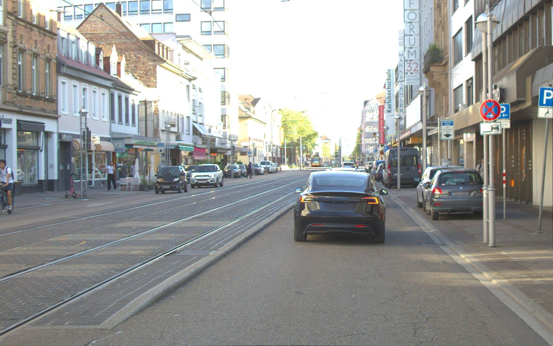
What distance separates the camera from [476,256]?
1764cm

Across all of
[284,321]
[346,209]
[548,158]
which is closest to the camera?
[284,321]

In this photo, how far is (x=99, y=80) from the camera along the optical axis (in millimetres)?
63588

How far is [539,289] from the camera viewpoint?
1274 centimetres

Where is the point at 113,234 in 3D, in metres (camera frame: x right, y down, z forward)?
(-3.50, 1.41, 21.40)

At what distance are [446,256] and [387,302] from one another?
653 centimetres

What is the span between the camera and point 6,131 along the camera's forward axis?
136ft

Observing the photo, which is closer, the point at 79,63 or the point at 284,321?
the point at 284,321

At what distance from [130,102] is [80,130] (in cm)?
1351

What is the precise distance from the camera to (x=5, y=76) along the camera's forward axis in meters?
46.9

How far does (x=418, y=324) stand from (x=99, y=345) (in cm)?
333

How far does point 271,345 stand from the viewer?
335 inches

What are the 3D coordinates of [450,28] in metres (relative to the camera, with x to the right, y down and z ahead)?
(11.46, -9.11, 64.18)

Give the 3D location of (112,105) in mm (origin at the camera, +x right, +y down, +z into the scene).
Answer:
(-11261, -4411, 68372)

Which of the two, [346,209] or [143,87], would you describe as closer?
[346,209]

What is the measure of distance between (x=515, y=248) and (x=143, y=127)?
60.9m

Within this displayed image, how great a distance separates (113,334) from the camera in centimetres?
889

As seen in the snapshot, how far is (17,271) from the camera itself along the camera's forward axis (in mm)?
14380

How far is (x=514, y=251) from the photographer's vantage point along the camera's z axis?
59.5 feet

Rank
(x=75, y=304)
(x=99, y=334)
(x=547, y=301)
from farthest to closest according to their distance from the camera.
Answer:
(x=547, y=301) > (x=75, y=304) > (x=99, y=334)

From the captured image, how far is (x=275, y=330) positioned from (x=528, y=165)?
93.4 feet

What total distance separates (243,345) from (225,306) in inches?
97.3

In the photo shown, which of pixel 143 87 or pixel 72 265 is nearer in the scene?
pixel 72 265
